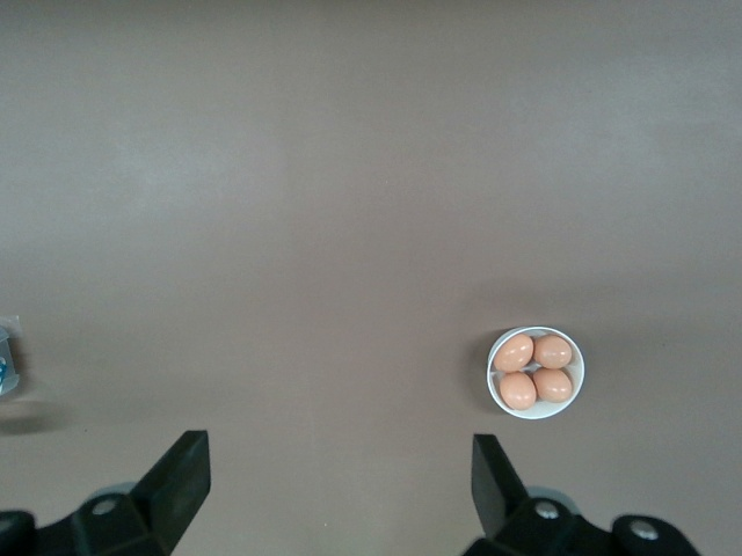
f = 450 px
What width must the gripper clear to close on the bowl (mm)? Measured across, the bowl comes to 115 millimeters.
How long is the egg @ (514, 353) in actual size (mm)? From one end to the other, the egg @ (514, 353) is roughly 55 millimeters.
